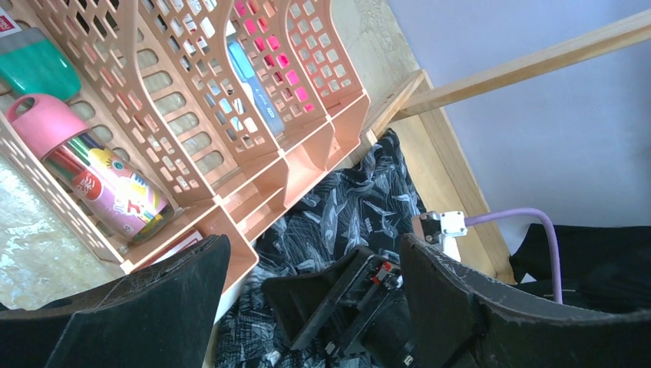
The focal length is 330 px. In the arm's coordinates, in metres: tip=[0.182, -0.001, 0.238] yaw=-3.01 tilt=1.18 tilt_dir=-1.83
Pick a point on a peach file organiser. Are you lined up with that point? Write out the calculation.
Peach file organiser: at (192, 115)
Going straight down, the gripper lands at: (159, 246)
Offset right in the picture ~ 0.021 m
Offset up in the picture ~ 0.138 m
Picture right, in the arm's axes = (cos(yaw), sin(yaw)) = (cos(-3.01), sin(-3.01)) = (-0.991, -0.131)
Picture up, in the arm's axes = (-sin(yaw), cos(yaw)) = (0.131, -0.991)
Move = offset right * picture right + offset up * picture up = 0.021 * (-0.991, -0.131) + 0.138 * (0.131, -0.991) = (-0.003, -0.140) m
New position = tip + move = (0.182, -0.001) + (-0.003, -0.140) = (0.179, -0.141) m
Length of the move = sqrt((-0.003)**2 + (-0.140)**2) = 0.140 m
Lined up (within 0.02 m)? 0.140 >= 0.02, so no
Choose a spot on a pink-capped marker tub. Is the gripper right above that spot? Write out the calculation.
Pink-capped marker tub: at (100, 176)
Going straight down, the gripper lands at: (159, 246)
Offset right in the picture ~ -0.058 m
Offset up in the picture ~ 0.051 m
Picture right, in the arm's axes = (cos(yaw), sin(yaw)) = (cos(-3.01), sin(-3.01)) = (-0.991, -0.131)
Picture up, in the arm's axes = (-sin(yaw), cos(yaw)) = (0.131, -0.991)
Move = offset right * picture right + offset up * picture up = -0.058 * (-0.991, -0.131) + 0.051 * (0.131, -0.991) = (0.064, -0.043) m
New position = tip + move = (0.182, -0.001) + (0.064, -0.043) = (0.246, -0.044) m
Length of the move = sqrt(0.064**2 + (-0.043)**2) = 0.077 m
Lined up (within 0.02 m)? 0.077 >= 0.02, so no
